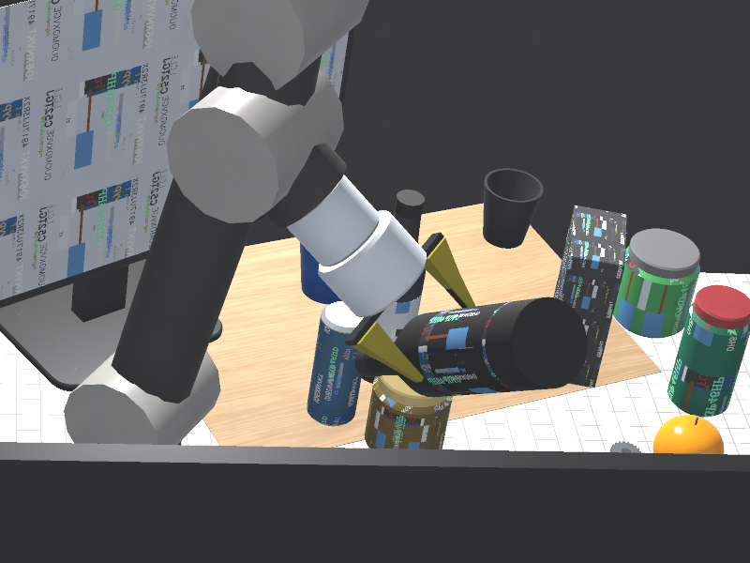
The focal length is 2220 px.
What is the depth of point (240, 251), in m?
2.02
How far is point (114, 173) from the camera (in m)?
2.34
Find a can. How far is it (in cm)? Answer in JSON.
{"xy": [334, 369], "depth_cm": 233.3}
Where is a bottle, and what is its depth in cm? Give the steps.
Pixel: (490, 348)
Edges: (467, 308), (474, 393)
Span in the image = sqrt((474 - 467)^2 + (393 - 308)^2) = 85 px
Real span ≈ 7.3 cm
Distance = focal length * real span / span in the image = 2220 * 7.3 / 85 = 190.7 cm
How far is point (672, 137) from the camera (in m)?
2.98
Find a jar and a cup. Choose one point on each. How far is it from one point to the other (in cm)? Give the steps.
Jar: pixel (711, 351), depth ≈ 242.5 cm
Cup: pixel (509, 206), depth ≈ 265.4 cm
Offset across the image ≈ 26.4 cm
Depth offset = 265.4 - 242.5 = 22.9 cm
Total distance = sqrt(offset across the image^2 + depth offset^2) = sqrt(26.4^2 + 22.9^2) = 34.9 cm
